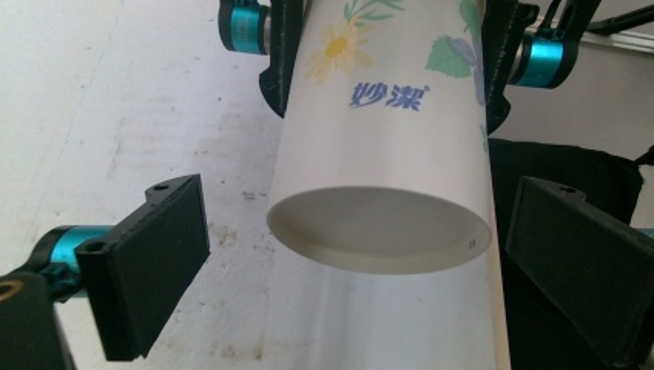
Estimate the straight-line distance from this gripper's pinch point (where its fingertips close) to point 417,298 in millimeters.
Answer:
126

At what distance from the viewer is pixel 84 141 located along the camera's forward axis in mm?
240

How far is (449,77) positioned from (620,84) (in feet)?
4.148

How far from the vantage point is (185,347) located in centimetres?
19.4

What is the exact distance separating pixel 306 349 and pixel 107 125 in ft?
0.695

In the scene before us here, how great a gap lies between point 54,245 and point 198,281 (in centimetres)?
14.4

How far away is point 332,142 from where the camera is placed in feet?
0.243

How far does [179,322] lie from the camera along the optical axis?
199 millimetres

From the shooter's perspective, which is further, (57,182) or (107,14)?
(107,14)

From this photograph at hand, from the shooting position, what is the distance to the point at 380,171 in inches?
2.69

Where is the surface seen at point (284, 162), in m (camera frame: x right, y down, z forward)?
(-0.010, -0.006, 0.082)

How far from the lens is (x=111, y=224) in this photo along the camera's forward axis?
0.219 metres

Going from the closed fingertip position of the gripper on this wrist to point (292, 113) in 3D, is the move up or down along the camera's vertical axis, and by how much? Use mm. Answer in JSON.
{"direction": "up", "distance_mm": 26}

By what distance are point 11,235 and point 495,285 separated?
12.35 inches

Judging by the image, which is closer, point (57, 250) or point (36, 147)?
point (57, 250)

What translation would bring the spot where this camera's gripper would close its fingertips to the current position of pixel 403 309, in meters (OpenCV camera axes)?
(0.038, 0.070, 0.095)

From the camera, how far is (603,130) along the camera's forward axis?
92.1 centimetres

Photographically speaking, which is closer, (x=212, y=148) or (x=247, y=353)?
(x=247, y=353)

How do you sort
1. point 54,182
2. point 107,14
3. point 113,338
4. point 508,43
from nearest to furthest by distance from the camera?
point 113,338, point 508,43, point 54,182, point 107,14

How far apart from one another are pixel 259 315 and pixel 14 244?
16.3cm

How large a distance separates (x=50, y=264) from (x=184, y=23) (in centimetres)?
27.4

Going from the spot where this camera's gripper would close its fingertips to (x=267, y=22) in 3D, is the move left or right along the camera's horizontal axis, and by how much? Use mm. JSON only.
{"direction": "left", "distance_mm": 28}

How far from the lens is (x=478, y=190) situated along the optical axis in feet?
0.244

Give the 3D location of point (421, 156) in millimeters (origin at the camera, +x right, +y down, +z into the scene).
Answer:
(20, -6, 70)

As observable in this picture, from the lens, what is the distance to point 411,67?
7.6cm

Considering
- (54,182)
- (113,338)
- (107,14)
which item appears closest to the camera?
(113,338)

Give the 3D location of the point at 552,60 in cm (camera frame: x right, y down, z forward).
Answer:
(7.0, -3.9, 10.3)
